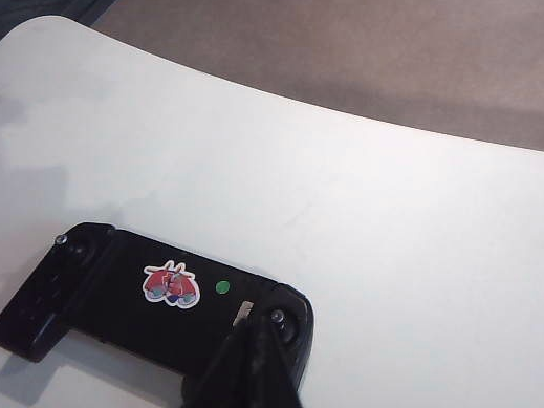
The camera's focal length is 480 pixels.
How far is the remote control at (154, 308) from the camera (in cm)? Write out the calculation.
Real size ≈ 8.5 cm
Edge pixels: (148, 360), (162, 243)
Size in the image = √((162 − 148)² + (360 − 243)²) = 118 px
Depth = focal length × real size ÷ size in the image = 480 × 8.5 ÷ 118 = 34.6 cm
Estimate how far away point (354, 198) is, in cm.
41.1
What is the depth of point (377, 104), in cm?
140.1
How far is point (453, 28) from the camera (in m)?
1.530
